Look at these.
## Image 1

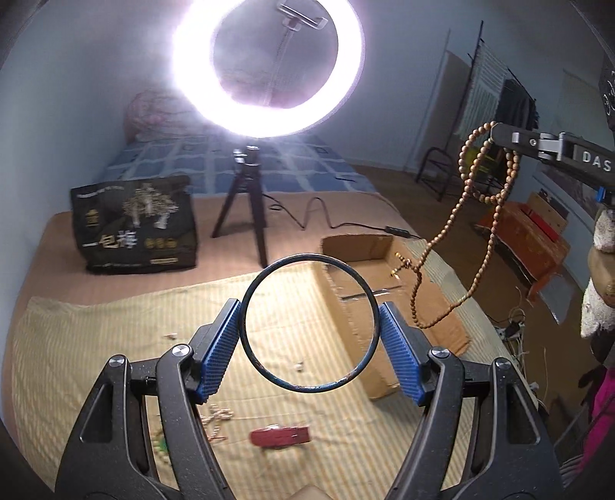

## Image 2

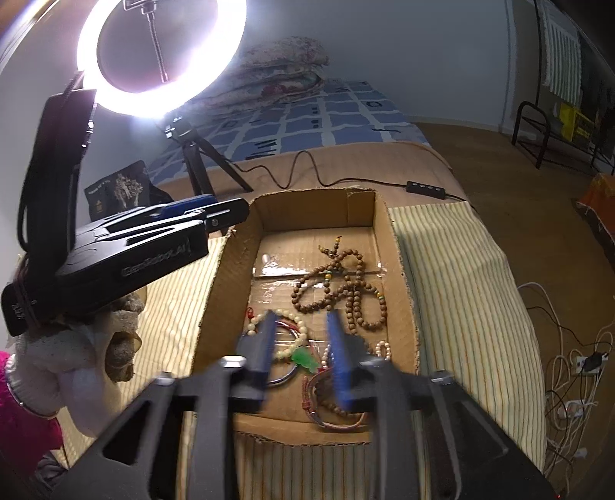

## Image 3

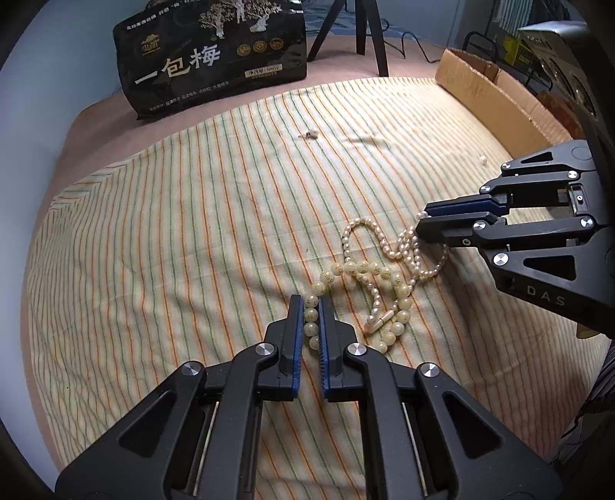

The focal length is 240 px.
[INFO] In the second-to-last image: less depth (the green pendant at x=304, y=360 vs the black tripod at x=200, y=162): the green pendant
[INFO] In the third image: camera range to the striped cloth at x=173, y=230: 6 inches
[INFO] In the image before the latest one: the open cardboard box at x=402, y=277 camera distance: 8 inches
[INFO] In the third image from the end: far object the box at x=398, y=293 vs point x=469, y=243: point x=469, y=243
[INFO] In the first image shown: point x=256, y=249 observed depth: 17 inches
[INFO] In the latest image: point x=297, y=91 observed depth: 9 inches
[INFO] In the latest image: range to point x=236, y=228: 6 inches
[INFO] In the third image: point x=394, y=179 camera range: 7 inches
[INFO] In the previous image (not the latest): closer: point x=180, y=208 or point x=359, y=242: point x=180, y=208
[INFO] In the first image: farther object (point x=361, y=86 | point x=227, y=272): point x=361, y=86
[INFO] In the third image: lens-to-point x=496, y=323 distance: 5 inches
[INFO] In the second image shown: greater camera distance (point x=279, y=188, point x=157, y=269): point x=279, y=188
